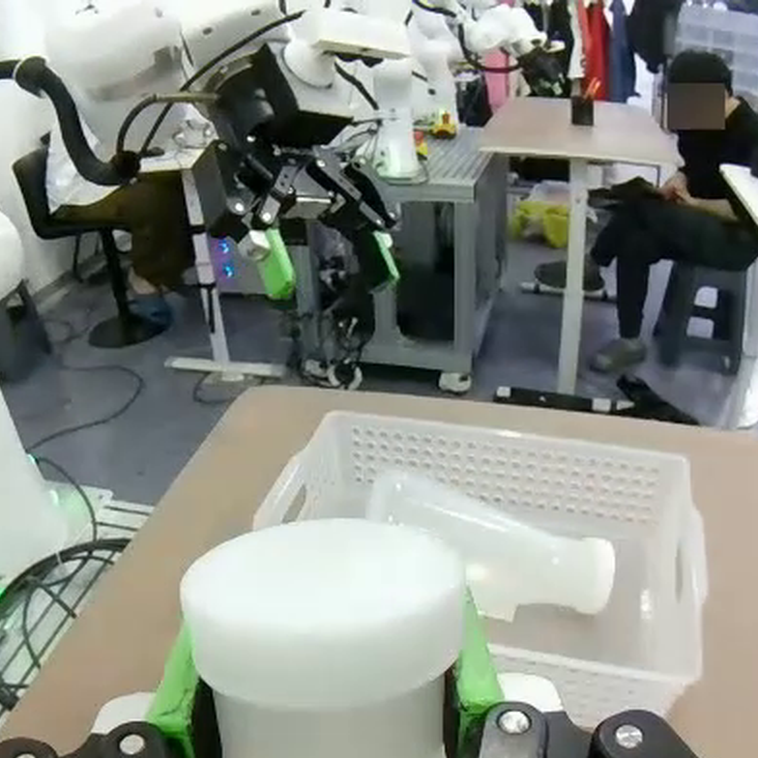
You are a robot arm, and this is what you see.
If the robot picked up the white cap at (x=325, y=613), which way would it have to carry it in the image to reach the basket at (x=501, y=468), down or up? Return JSON.
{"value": "up"}

Estimate the width of the white cap at (x=325, y=613): is it above 2 cm? Return JSON.
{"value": true}

Toward the white cap at (x=325, y=613): must the basket at (x=501, y=468) shift left or right in the frame? Return JSON.
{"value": "left"}

compared to the basket at (x=501, y=468), is the white cap at (x=325, y=613) closer to or farther from the camera? Return JSON.
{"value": "closer"}

